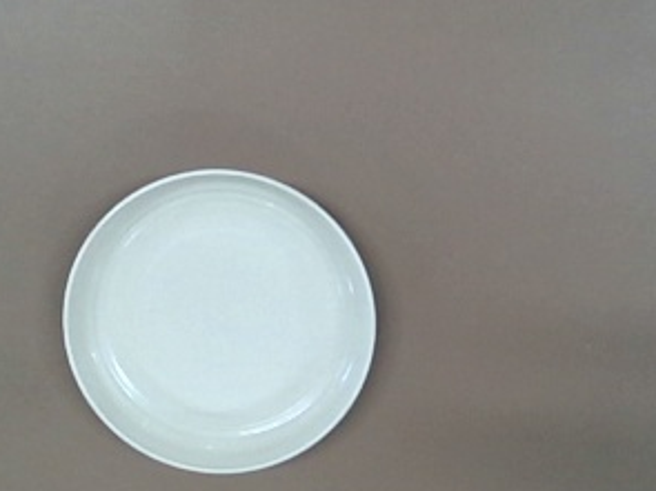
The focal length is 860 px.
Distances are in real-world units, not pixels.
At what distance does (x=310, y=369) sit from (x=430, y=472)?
0.362 ft

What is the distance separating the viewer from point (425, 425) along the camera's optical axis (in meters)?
0.581

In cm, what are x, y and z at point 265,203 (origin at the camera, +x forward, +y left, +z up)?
(54.6, 4.0, 2.7)

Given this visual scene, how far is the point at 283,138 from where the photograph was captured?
55.1 centimetres

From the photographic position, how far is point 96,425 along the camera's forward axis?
0.582 m

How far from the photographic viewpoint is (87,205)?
0.558m

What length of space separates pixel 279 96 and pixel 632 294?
265 millimetres

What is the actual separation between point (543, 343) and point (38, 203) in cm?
34.4

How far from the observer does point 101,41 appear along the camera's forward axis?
0.541 meters

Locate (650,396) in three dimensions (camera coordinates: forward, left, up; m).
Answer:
(0.579, -0.215, -0.101)

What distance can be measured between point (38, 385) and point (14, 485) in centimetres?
7.5

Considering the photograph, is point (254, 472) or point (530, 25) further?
point (254, 472)

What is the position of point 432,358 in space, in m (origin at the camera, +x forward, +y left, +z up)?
(0.574, -0.069, -0.075)

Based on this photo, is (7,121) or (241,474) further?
(241,474)

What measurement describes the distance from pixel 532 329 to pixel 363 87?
194 millimetres

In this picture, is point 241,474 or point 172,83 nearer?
point 172,83

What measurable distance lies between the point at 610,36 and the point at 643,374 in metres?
0.223

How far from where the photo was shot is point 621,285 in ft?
1.860

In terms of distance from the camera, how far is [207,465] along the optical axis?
56.6 centimetres

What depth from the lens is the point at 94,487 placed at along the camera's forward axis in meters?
0.589

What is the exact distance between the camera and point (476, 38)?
0.542 meters
